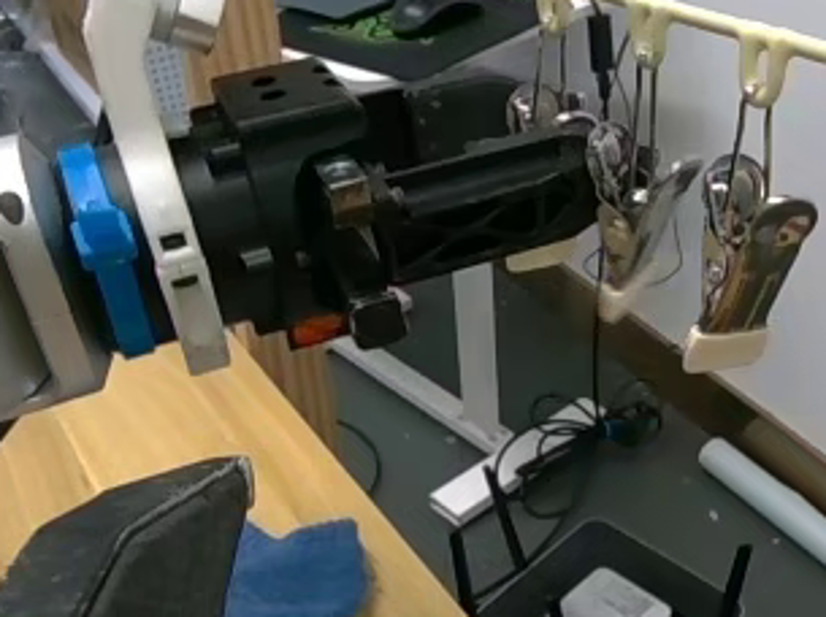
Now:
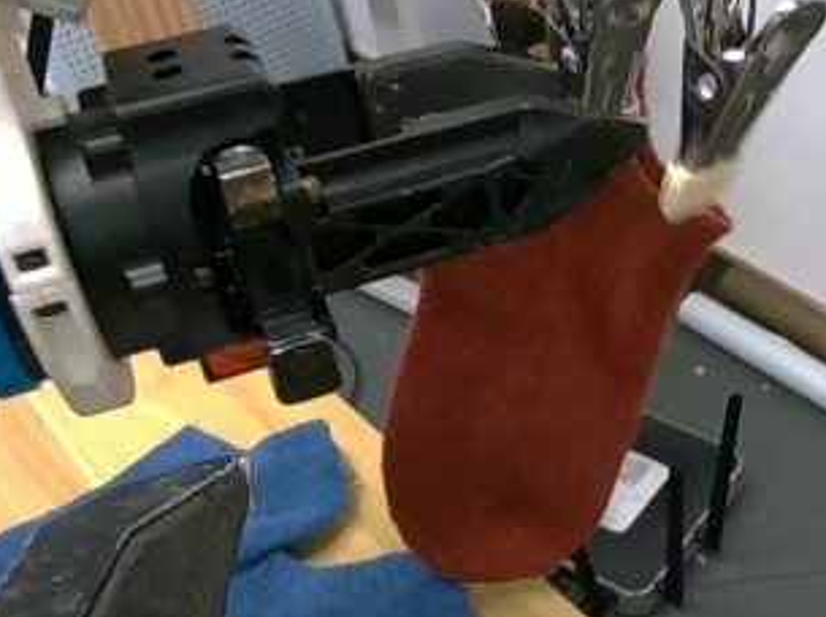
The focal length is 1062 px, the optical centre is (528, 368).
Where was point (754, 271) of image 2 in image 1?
[776, 424]
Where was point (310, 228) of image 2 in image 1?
moved
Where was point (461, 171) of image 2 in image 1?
moved
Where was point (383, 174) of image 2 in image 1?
moved
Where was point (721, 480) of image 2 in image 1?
out of view
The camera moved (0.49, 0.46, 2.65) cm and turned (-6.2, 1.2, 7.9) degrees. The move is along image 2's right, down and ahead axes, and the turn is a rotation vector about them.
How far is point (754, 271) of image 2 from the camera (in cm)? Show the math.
Match in image 1: (776, 424)
Lens distortion: small
Without the rotation = (776, 424) rotated by (6.2, -1.2, -7.9) degrees = (751, 276)
Shift in y = 276 - 271 = 5 px, too small to triangulate
Estimated depth ~ 127.4 cm
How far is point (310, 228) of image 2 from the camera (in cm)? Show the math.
Match in image 1: it moved, so can't triangulate
Estimated depth ~ 18.9 cm
